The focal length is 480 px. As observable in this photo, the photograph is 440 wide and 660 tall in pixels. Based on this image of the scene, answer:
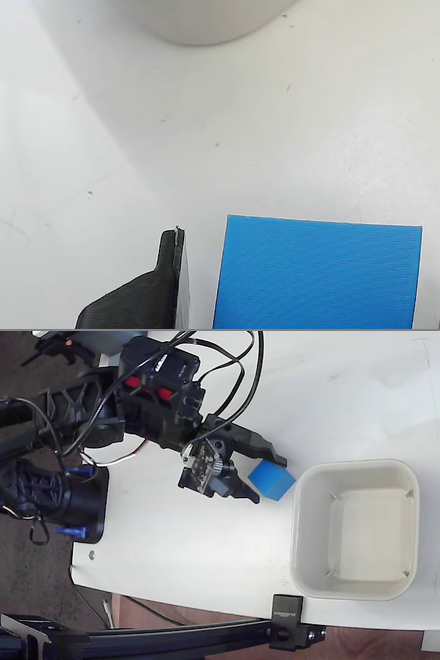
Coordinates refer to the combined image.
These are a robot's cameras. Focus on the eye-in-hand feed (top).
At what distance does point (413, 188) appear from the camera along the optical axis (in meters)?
0.151

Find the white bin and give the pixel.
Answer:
[200,20]

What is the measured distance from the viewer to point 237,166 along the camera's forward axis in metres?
0.168

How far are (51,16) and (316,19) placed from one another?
135 mm

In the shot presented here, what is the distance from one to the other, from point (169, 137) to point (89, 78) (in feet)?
0.171

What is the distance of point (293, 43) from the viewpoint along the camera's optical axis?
0.591ft

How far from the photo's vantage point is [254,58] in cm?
18.1

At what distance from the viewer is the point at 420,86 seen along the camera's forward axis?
0.162 metres

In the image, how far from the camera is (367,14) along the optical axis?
0.177m

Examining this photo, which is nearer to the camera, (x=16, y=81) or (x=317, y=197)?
(x=317, y=197)

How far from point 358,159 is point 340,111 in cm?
1.9

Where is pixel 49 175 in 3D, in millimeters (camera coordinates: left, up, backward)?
(77, -4, -186)

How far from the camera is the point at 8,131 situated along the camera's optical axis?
0.199 m

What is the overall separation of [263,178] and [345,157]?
0.029 meters

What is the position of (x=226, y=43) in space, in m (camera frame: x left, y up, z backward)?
(0.003, 0.050, -0.187)

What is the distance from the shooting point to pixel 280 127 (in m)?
0.169

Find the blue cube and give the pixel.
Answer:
(316, 275)
